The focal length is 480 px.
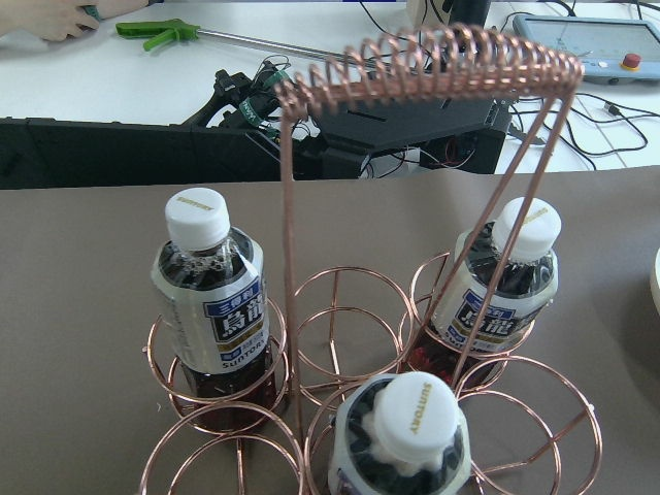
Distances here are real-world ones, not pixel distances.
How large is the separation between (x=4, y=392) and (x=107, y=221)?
0.632ft

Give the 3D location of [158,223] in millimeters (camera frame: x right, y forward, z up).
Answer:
(-184, 512, 29)

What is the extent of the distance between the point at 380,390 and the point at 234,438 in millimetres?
209

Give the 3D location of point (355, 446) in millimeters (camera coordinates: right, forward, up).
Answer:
(10, 201, -82)

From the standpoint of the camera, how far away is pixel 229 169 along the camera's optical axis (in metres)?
0.58

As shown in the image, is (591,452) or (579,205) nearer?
(591,452)

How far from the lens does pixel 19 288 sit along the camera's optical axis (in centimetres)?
45.3

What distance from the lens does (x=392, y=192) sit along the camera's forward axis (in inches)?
21.94

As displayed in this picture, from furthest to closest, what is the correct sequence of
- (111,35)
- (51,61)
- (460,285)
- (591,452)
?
(111,35) → (51,61) → (591,452) → (460,285)

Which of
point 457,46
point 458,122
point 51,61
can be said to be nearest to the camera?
point 457,46

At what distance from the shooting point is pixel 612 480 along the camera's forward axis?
371mm

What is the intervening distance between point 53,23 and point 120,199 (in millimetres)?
577

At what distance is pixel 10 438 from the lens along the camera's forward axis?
14.48 inches

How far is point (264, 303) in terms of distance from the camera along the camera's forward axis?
290 millimetres

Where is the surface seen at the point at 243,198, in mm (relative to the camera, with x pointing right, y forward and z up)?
(-98, 541, 58)

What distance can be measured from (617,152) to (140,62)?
860mm

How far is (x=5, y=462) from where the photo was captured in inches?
14.04

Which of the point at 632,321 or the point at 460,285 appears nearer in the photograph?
the point at 460,285

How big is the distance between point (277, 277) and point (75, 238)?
0.21m

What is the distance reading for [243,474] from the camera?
1.179 feet

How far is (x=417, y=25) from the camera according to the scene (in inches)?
40.31

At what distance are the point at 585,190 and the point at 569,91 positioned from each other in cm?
48.6

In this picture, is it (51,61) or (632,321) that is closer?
(632,321)
